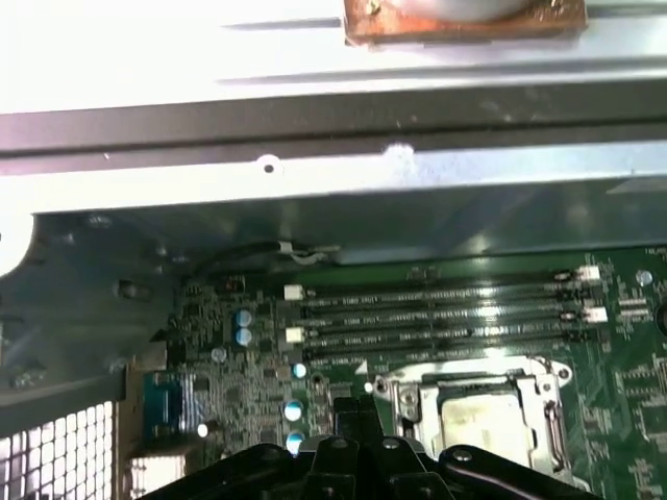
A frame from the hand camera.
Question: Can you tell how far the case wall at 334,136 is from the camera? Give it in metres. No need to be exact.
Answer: 0.07 metres.

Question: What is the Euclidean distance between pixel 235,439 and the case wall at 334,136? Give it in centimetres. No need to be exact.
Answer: 18 centimetres.

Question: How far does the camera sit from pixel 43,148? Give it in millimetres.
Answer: 72 millimetres.

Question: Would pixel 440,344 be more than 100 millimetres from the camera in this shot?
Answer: Yes.

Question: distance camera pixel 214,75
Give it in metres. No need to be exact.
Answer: 0.26 metres.

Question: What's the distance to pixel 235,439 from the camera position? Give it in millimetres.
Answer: 204 millimetres.

